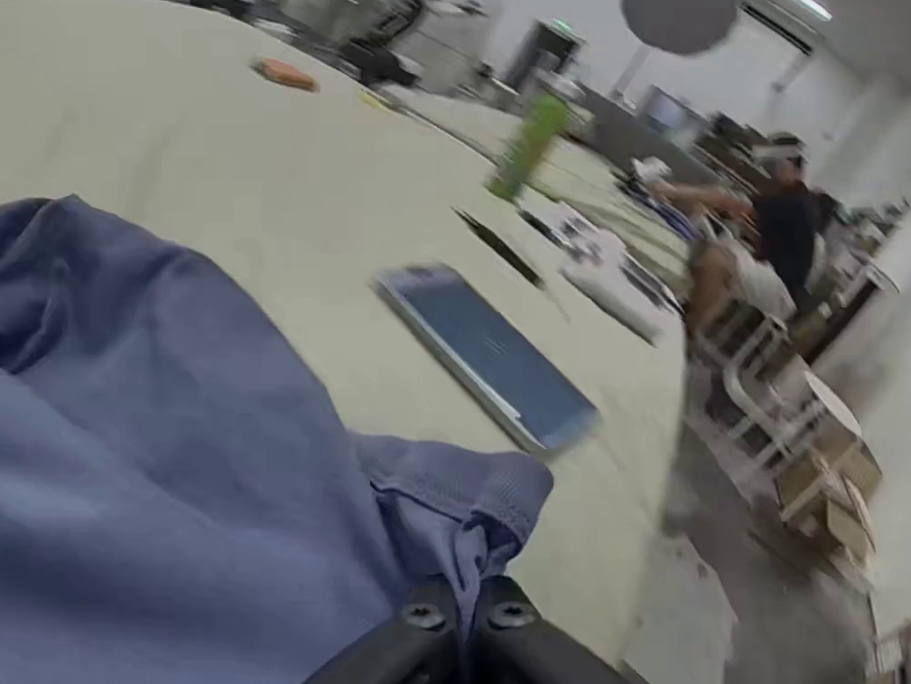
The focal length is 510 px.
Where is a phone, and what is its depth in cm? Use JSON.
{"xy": [533, 400], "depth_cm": 28.4}
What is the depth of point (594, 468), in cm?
27.8
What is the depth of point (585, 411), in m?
0.304
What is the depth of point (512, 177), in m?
0.629
